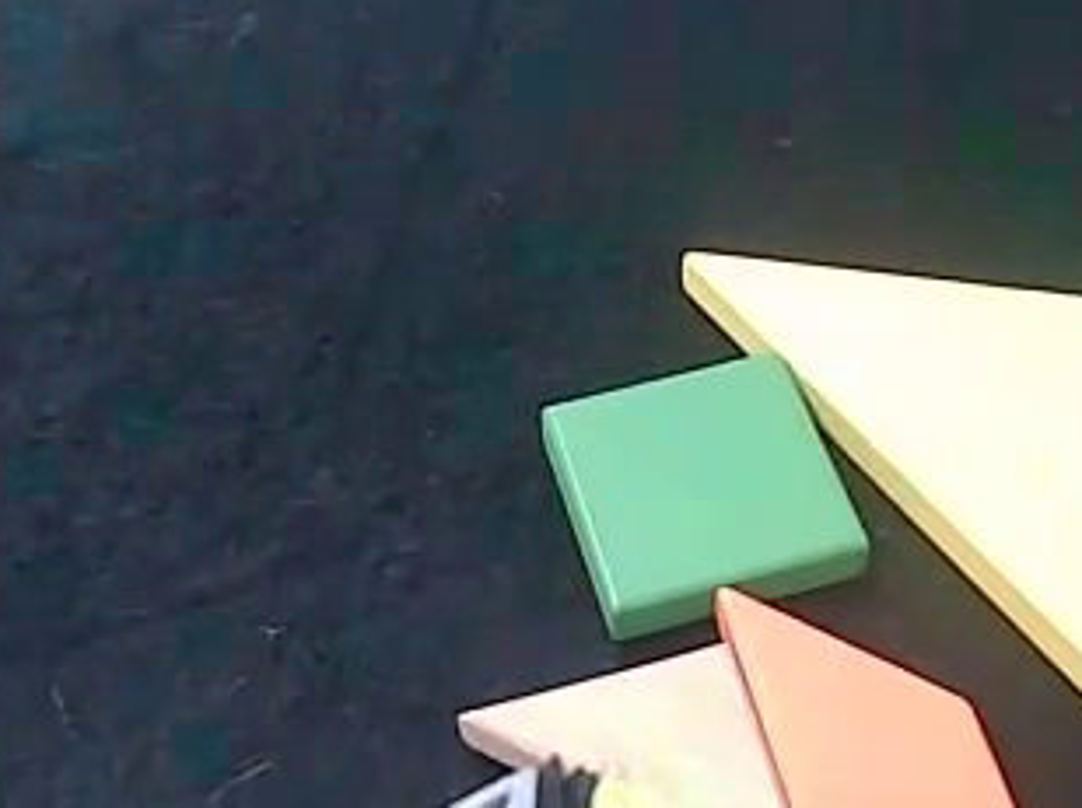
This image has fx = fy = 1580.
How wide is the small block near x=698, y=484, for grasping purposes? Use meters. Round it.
0.04 meters
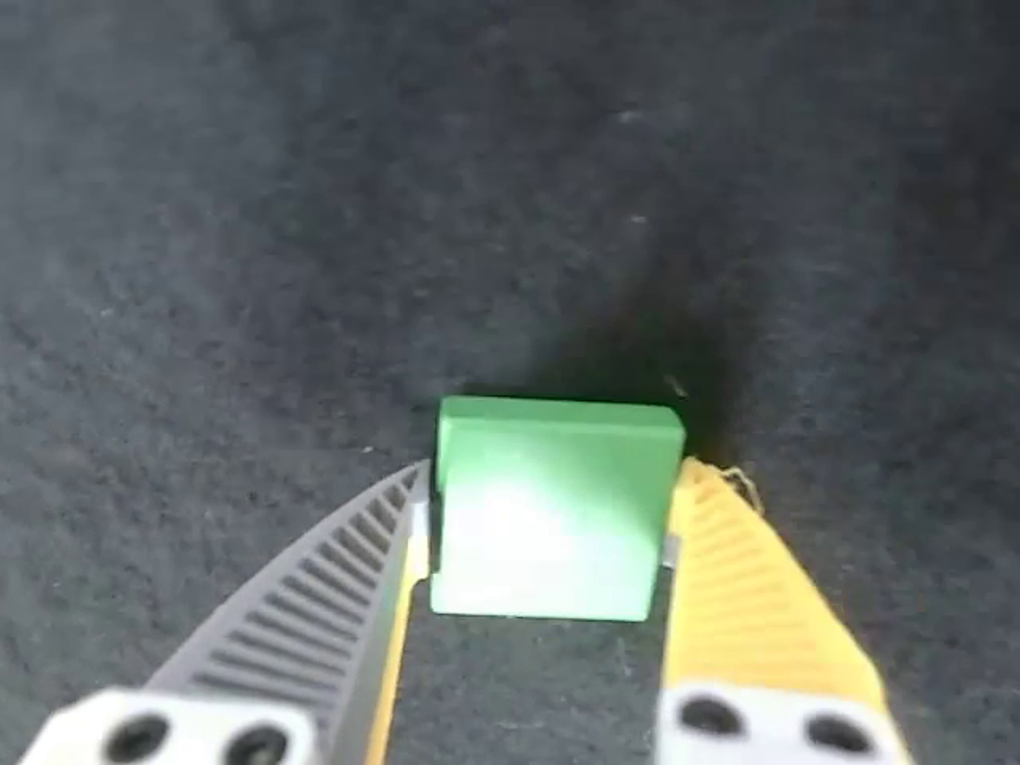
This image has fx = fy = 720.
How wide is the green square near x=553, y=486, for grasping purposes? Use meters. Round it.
0.04 meters
